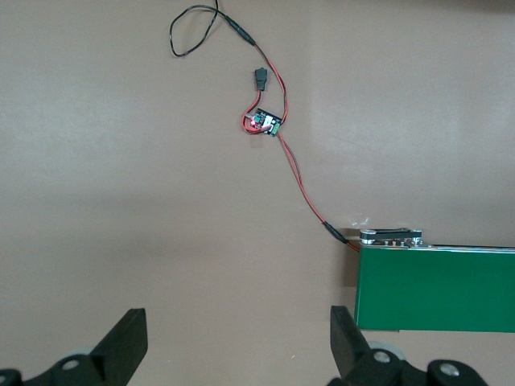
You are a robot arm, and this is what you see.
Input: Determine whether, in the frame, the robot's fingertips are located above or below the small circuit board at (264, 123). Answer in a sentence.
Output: The robot's fingertips appear below the small circuit board at (264, 123) in the frame.
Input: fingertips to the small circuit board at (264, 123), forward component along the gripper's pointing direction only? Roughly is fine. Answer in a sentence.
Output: That'd be 41 cm.
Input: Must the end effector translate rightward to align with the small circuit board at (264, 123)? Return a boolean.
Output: true
